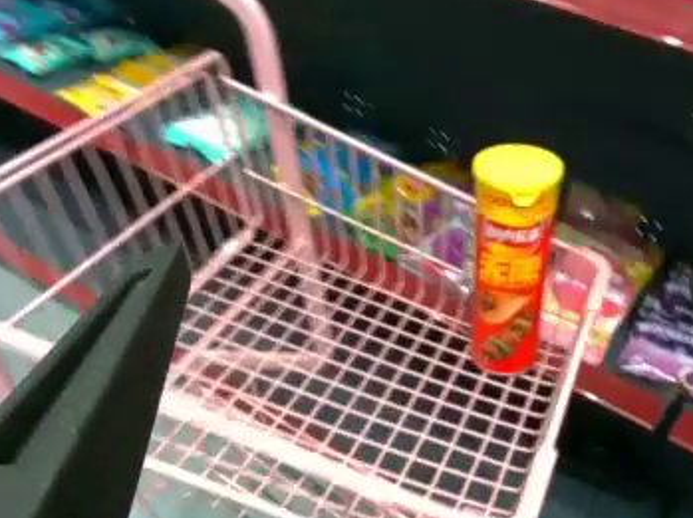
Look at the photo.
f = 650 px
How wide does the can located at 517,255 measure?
The span of the can located at 517,255 from edge to edge is 62 millimetres.
